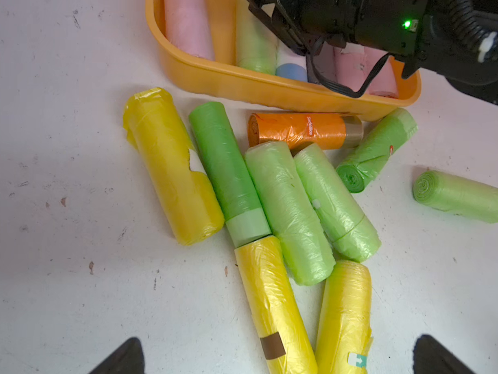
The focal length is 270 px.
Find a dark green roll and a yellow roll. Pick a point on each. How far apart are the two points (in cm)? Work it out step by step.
Dark green roll: pixel (223, 165), depth ~ 27.9 cm
Yellow roll: pixel (153, 124), depth ~ 25.7 cm
Difference in the image plane ~ 7.0 cm
Depth difference = 27.9 - 25.7 = 2.2 cm
Total distance = sqrt(difference in the image plane**2 + depth difference**2) = sqrt(7.0**2 + 2.2**2) = 7.3 cm
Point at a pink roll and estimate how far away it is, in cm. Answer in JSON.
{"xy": [188, 34], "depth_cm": 29.4}
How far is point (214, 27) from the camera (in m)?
0.365
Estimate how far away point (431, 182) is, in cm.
38.0
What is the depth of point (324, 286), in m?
0.307
